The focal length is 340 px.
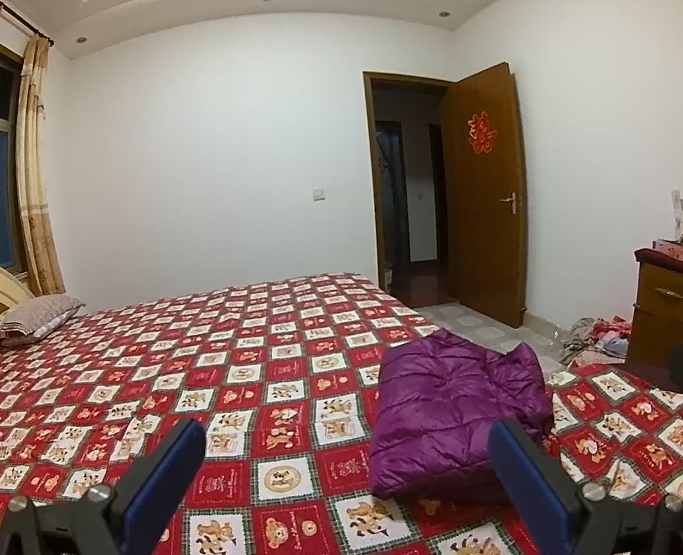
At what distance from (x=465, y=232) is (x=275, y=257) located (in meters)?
1.622

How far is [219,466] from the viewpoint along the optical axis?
424 mm

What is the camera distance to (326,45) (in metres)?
2.322

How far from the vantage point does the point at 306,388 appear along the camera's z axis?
25.39 inches

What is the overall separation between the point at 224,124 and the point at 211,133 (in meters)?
0.116

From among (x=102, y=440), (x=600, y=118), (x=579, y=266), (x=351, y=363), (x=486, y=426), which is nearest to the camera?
(x=486, y=426)

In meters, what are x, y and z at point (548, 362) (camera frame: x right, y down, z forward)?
(1.209, 0.459, 1.656)

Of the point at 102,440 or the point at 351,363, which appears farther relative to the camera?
the point at 351,363

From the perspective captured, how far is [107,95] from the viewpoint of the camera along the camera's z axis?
1.909 m

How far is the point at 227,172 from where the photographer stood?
2315 millimetres

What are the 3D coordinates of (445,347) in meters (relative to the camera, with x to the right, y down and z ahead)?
(0.177, 0.116, 0.546)

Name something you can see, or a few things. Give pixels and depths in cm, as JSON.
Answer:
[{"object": "folded purple jacket", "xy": [456, 420], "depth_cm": 37.6}, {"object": "bed", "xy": [254, 378], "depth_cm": 69.2}]

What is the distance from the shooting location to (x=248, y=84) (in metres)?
2.234

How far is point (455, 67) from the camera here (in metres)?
2.614

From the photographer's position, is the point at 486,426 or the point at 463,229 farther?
the point at 463,229

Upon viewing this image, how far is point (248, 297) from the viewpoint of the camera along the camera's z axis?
1387 mm

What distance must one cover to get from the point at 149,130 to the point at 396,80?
2.001 metres

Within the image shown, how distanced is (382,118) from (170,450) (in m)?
4.516
